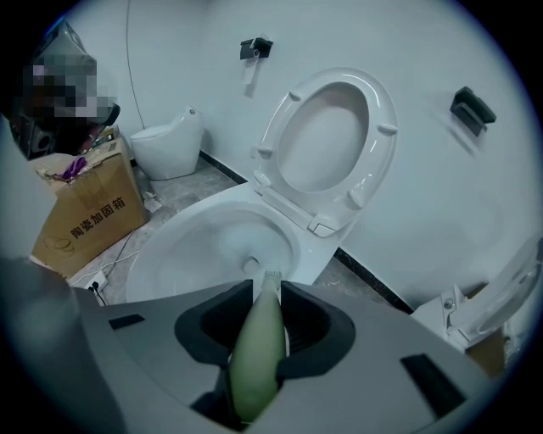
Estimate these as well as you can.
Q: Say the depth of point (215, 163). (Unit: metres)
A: Roughly 1.291 metres
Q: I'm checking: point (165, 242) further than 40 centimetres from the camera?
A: Nope
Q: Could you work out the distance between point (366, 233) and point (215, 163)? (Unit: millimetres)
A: Roughly 1501 millimetres
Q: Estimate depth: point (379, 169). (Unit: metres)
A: Roughly 0.220 metres
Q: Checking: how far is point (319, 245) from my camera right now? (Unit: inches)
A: Roughly 13.2 inches
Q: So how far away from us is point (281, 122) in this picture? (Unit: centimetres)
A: Roughly 31.5 centimetres
